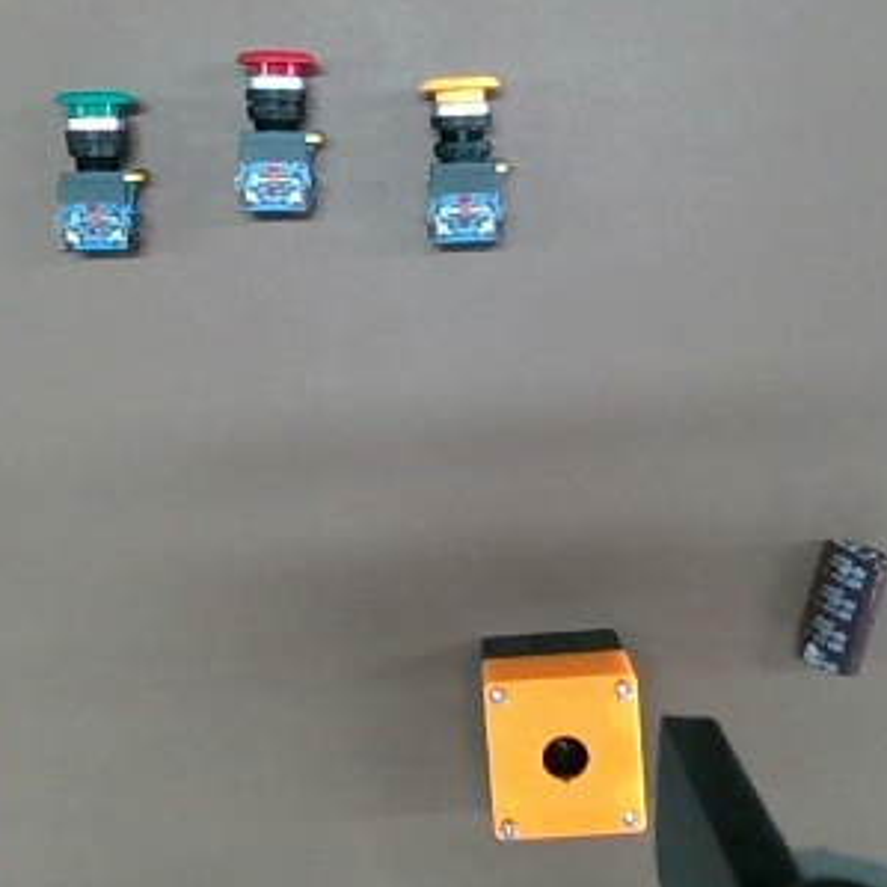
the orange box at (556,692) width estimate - 7.2 cm
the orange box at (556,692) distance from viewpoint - 53.5 cm
